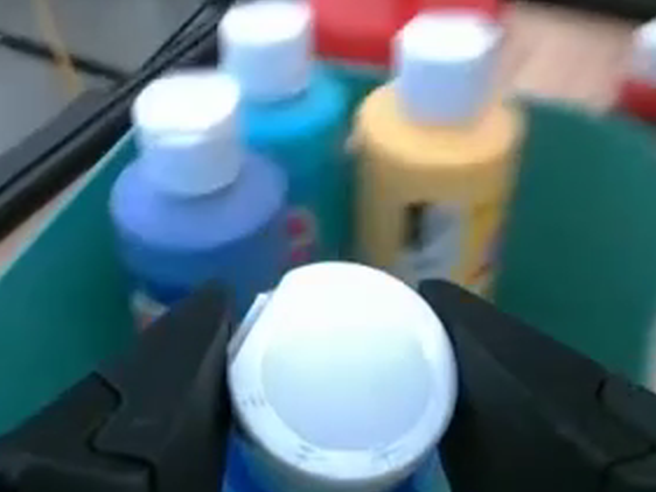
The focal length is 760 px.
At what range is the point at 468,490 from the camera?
0.091 meters

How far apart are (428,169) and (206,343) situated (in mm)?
140

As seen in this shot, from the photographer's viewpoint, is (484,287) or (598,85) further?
(598,85)

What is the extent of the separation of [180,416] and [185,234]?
0.412 feet

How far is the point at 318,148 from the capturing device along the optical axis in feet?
0.750

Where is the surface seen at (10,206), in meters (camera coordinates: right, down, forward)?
(-0.171, -0.021, 0.393)

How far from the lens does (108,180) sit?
244mm

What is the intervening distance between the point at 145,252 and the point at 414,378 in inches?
4.65

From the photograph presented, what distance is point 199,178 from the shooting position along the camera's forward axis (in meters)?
0.190

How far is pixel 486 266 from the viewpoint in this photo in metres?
0.246

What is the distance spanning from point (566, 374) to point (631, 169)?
0.656ft

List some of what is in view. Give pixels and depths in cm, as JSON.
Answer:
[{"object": "light-blue", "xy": [274, 89], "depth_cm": 22.3}, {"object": "yellow bottle", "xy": [444, 145], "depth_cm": 21.6}, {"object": "cap", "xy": [342, 374], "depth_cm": 9.0}]

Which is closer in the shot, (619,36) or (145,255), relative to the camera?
(145,255)

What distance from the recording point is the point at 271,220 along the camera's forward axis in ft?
0.678

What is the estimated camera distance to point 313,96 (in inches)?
9.14

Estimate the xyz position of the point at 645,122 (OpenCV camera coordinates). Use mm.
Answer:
(151, -60, 371)

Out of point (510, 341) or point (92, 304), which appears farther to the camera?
point (92, 304)

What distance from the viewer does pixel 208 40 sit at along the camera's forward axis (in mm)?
524
